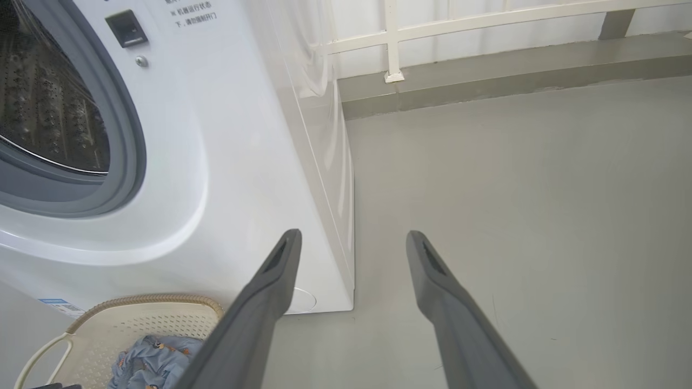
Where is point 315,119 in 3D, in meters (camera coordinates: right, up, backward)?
(-0.032, 0.083, -0.298)

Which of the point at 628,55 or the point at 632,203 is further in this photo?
the point at 628,55

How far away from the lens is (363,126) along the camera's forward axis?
0.92 metres

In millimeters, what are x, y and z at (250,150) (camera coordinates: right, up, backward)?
(-77, 36, -219)

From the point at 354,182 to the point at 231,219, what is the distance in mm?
447

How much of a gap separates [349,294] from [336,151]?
22.4 centimetres

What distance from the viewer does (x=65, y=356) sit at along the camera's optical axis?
0.36 metres

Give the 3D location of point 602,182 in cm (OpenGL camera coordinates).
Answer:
(55.3, 2.4, -54.7)

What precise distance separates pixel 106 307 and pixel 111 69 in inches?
15.57

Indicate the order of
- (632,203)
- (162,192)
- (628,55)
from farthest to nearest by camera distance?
1. (628,55)
2. (632,203)
3. (162,192)

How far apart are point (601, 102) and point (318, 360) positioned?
1.03m

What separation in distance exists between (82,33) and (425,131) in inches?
30.82

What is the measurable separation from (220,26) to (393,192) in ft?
1.75

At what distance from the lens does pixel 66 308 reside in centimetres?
46.7

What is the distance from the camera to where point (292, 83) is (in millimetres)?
223

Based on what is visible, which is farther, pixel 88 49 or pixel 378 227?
pixel 378 227

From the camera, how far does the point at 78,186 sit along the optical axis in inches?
12.16

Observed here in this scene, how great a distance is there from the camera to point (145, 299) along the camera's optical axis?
0.40 meters

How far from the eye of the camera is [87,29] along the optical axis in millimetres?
176

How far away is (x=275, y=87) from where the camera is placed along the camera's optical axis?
0.619ft

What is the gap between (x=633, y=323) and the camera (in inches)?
14.03

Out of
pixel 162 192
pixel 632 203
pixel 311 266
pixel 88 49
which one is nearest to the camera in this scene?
pixel 88 49

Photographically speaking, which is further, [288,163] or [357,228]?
[357,228]
